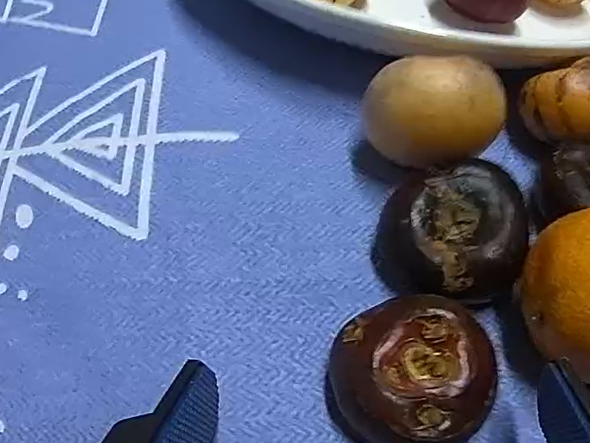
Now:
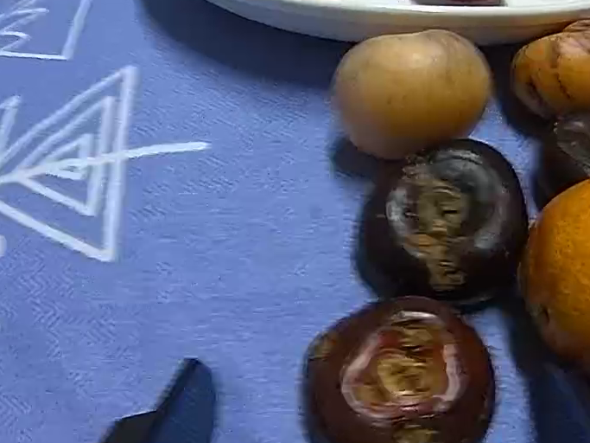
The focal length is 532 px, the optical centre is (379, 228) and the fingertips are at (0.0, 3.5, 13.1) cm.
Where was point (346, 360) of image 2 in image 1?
[376, 345]
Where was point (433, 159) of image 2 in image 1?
[451, 174]
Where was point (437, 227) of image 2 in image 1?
[452, 235]
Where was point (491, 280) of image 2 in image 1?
[494, 285]
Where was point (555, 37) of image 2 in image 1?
[563, 72]
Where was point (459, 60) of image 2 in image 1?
[482, 88]
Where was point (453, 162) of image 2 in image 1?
[470, 179]
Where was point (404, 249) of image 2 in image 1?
[423, 252]
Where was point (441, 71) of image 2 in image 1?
[466, 97]
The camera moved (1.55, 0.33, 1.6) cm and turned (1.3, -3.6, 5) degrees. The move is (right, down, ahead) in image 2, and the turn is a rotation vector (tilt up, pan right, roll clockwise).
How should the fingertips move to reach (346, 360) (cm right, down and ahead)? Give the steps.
In image 1: (376, 345)
Lens distortion: small
Without the rotation = (376, 345) rotated by (-1.3, 3.6, -5) degrees = (420, 356)
Shift in x = 420 − 346 = 74 px
Pixels from centre = 420 − 379 = 41 px
Depth = (focal length × move right − pixels from centre × move ahead) ÷ shift = (532 × 1.55 − 41 × 1.6) ÷ 74 = (824.6 − 65.6) ÷ 74 = 759 ÷ 74 = 10.3 cm
Right of the camera = (x − centre x) × depth ÷ focal length = (346 − 379) × 10.3 ÷ 532 = -0.6 cm
Down from the camera = (y − centre y) × depth ÷ focal length = (360 − 228) × 10.3 ÷ 532 = 2.6 cm
Offset = (right, down, depth) − fingertips = (-0.6, 2.6, 10.3) − (0.0, 3.5, 13.1) = (-0.6, -0.9, -2.8) cm
Between the fingers? maybe
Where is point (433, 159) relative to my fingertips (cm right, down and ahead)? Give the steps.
In image 1: (451, 174)
Lens distortion: small
Without the rotation = (451, 174) rotated by (-1.3, 3.6, -5) degrees = (481, 178)
Shift in x = 481 − 433 = 48 px
Pixels from centre = 481 − 379 = 102 px
Depth = (focal length × move right − pixels from centre × move ahead) ÷ shift = (532 × 1.55 − 102 × 1.6) ÷ 48 = (824.6 − 163.2) ÷ 48 = 661.4 ÷ 48 = 13.8 cm
Right of the camera = (x − centre x) × depth ÷ focal length = (433 − 379) × 13.8 ÷ 532 = 1.4 cm
Down from the camera = (y − centre y) × depth ÷ focal length = (159 − 228) × 13.8 ÷ 532 = -1.8 cm
Offset = (right, down, depth) − fingertips = (1.4, -1.8, 13.8) − (0.0, 3.5, 13.1) = (1.4, -5.3, 0.7) cm
Between the fingers? no
